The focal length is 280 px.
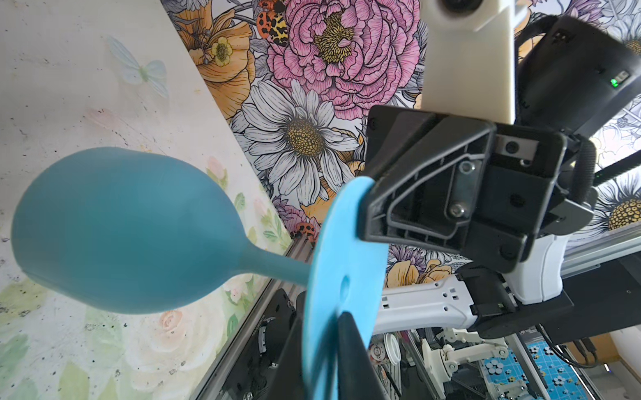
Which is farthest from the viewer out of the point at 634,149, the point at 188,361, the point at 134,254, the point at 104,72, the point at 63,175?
the point at 634,149

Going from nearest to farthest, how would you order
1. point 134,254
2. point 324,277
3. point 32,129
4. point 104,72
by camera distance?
point 324,277
point 134,254
point 32,129
point 104,72

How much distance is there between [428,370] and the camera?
0.241 ft

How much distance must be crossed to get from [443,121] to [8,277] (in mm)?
361

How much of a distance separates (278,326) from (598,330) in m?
0.754

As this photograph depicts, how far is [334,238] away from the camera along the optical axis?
3.40 inches

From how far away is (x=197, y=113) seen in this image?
55.7 cm

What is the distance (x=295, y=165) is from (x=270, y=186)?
91 mm

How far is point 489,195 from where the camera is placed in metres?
0.147

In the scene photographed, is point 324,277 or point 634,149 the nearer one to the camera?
point 324,277

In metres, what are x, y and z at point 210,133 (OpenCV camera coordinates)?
(-0.228, -0.132, 0.570)

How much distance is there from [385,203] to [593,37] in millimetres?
171

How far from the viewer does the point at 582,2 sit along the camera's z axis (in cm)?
49.2

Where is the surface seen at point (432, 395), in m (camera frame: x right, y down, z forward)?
(0.027, 0.043, 0.070)

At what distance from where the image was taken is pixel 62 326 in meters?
0.269

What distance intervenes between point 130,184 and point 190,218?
32 millimetres

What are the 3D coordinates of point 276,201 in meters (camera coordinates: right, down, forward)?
(-0.120, -0.001, 0.763)

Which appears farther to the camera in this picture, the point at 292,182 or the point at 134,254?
the point at 292,182

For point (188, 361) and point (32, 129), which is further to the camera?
point (188, 361)

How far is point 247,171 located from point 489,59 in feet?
1.856

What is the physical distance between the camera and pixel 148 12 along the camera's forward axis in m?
0.542

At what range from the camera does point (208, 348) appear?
1.287 feet

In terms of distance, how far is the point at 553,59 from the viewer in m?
0.169
